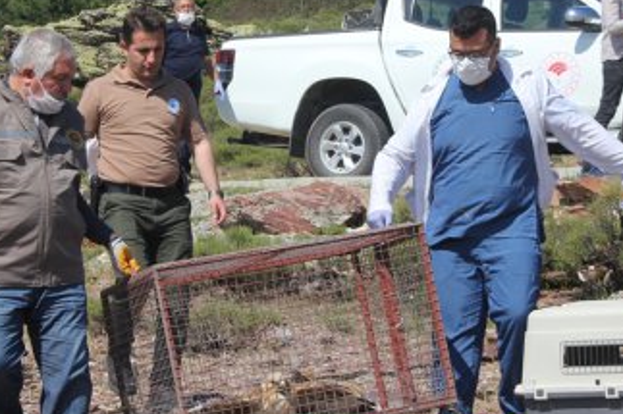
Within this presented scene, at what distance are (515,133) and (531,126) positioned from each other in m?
0.10

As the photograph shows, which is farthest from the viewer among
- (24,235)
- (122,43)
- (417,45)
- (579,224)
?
(417,45)

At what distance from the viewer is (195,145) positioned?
24.8 feet

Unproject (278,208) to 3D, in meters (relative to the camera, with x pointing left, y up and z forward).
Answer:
(0.25, -0.02, 13.28)

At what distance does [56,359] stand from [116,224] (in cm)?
97

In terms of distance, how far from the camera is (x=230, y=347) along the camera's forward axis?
22.7 feet

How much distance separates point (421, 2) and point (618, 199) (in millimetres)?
3086

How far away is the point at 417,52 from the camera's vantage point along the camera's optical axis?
1410 cm

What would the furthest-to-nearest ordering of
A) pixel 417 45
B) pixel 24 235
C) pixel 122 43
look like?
pixel 417 45 > pixel 122 43 > pixel 24 235

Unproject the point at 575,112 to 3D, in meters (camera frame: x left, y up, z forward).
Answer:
(-1.13, 0.40, 7.37)

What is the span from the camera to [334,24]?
46.6 m

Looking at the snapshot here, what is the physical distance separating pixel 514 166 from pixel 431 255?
52cm

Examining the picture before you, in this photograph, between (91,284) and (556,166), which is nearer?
(91,284)

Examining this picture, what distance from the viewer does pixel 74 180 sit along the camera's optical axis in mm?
6435

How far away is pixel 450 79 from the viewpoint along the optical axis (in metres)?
7.34

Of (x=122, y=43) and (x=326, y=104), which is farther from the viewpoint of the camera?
(x=326, y=104)

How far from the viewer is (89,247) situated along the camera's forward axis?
1369 centimetres

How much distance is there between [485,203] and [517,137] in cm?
31

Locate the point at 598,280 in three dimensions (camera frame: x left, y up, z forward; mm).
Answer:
(-1872, -477, 11205)

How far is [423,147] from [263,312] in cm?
100

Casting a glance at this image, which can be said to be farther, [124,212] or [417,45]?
[417,45]

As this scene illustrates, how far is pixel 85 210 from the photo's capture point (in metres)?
6.65

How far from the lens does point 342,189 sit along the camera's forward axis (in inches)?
534
